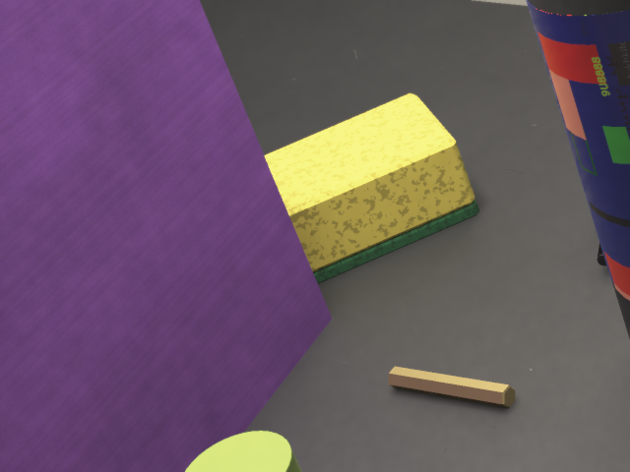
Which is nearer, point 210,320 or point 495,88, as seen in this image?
point 210,320

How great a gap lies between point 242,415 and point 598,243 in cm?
16.5

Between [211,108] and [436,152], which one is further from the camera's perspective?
[436,152]

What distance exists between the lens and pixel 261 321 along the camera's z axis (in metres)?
0.592

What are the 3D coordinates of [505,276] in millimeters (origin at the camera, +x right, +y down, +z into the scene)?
(80, 17, 613)

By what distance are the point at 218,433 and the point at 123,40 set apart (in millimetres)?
157

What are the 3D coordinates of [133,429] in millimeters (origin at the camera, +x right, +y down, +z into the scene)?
(-66, 70, 530)

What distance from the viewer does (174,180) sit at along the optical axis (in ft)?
1.806

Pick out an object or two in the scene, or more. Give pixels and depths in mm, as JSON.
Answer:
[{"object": "sponge", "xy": [372, 186], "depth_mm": 648}]

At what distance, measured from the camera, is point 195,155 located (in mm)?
560

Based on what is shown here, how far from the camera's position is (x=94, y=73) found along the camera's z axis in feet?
1.693

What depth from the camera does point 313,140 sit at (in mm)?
702

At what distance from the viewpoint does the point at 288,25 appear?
3.211 feet

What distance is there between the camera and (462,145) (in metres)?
0.733

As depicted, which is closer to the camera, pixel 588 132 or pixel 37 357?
pixel 588 132

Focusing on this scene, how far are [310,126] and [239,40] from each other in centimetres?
18.7

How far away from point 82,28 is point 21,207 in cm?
7.0

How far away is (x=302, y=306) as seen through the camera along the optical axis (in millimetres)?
616
